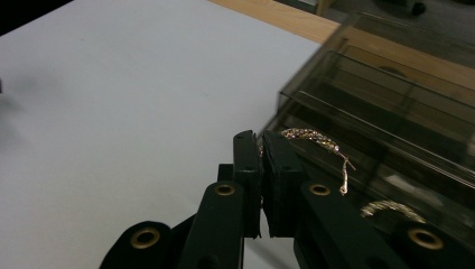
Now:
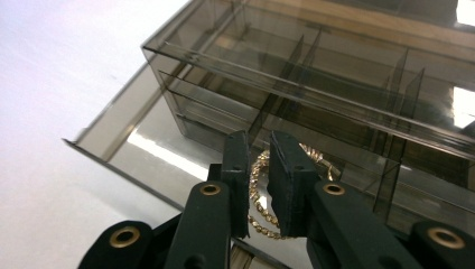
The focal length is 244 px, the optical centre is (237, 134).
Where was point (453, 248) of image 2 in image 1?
on the gripper
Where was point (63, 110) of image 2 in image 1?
[161, 118]
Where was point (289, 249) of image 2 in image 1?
out of view
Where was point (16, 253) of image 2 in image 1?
hidden
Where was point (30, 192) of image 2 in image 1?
[136, 188]
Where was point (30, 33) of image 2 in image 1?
[131, 42]
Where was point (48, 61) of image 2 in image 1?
[147, 70]
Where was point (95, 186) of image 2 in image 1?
[192, 193]
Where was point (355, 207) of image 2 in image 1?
on the gripper
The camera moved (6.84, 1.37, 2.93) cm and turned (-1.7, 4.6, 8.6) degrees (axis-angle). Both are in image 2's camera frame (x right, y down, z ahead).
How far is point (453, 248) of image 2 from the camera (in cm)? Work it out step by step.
Match in image 1: it moves with the camera, so can't triangulate
Depth ~ 5.2 cm
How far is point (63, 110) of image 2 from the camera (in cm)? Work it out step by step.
Match in image 1: (161, 118)
Lens distortion: small
Corrected for the turn = (161, 118) rotated by (1.7, -4.6, -8.6) degrees = (137, 124)
Parallax in x = 137 - 63 = 74 px
Pixels from centre = 137 - 237 = -100 px
Depth = (focal length * move right - pixels from centre * move ahead) / parallax = (244 * 6.84 - (-100) * 2.93) / 74 = (1668.96 - (-293)) / 74 = 1961.96 / 74 = 26.5 cm
